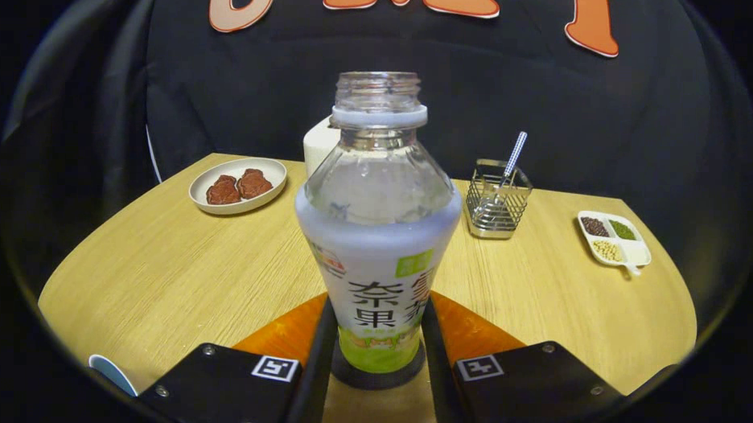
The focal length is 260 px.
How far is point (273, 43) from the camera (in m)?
0.488
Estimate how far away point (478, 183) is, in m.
0.393
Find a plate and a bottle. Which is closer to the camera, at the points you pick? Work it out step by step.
Plate: at (268, 165), depth ≈ 50.3 cm
Bottle: at (379, 197), depth ≈ 7.7 cm
Compare the depths: 7.7 < 50.3
Closer: bottle
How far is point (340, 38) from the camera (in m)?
0.447
